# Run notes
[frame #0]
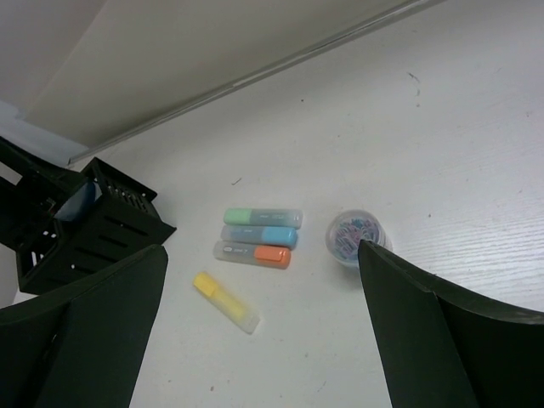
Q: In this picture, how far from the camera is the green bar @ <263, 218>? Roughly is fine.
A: 18 in
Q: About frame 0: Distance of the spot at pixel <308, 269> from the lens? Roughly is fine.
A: 16 in
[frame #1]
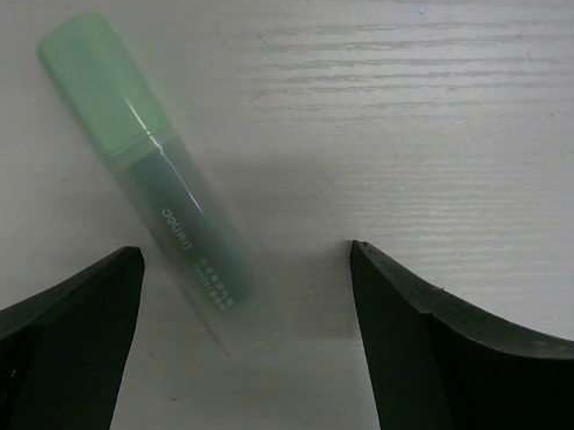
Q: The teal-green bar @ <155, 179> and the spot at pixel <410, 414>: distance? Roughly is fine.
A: 4 in
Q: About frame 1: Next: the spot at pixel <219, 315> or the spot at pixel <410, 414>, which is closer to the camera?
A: the spot at pixel <410, 414>
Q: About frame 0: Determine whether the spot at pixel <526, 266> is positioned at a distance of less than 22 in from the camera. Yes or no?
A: yes
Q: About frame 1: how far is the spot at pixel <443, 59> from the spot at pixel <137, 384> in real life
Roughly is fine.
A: 6 in
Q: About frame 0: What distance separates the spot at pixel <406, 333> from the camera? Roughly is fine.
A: 4 in
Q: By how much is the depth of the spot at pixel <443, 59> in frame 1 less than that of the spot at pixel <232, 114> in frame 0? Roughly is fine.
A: 18 in
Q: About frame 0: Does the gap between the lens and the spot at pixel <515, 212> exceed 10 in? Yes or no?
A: yes
